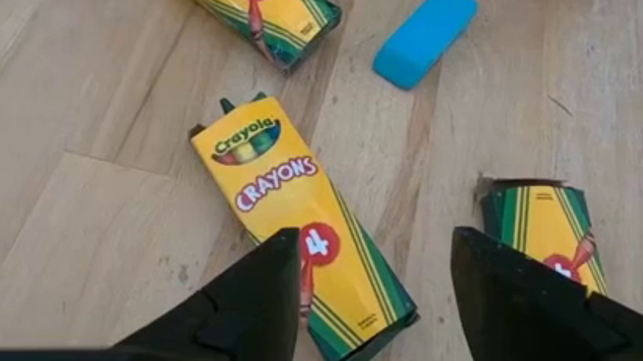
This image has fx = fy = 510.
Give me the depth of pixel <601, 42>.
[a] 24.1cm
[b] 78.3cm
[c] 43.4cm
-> a
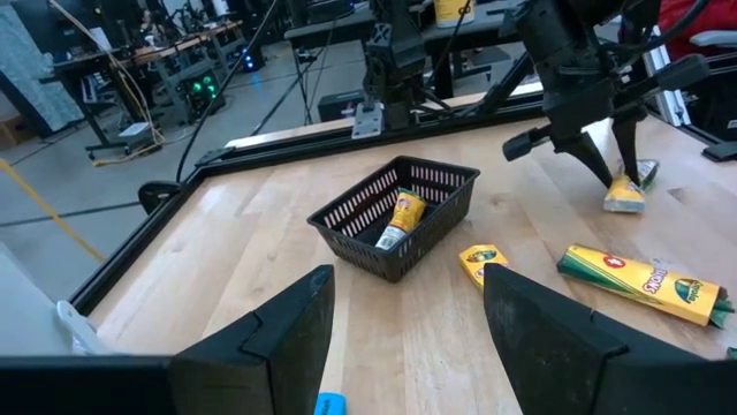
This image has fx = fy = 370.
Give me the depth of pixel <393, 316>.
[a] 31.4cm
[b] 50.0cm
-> a
